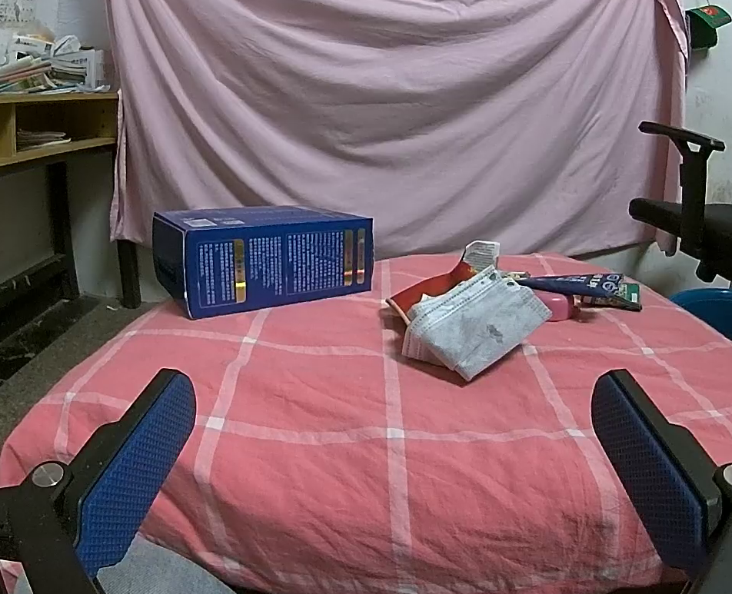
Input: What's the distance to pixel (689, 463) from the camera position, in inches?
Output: About 2.6 in.
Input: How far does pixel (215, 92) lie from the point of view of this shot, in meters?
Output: Roughly 1.173 m from the viewpoint.
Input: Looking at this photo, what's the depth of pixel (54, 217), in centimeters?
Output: 137.1 cm from the camera.
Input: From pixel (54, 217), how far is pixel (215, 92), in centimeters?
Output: The distance is about 76.1 cm.
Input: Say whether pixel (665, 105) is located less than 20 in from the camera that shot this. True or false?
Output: False.
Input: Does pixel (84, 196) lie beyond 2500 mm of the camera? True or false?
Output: False.
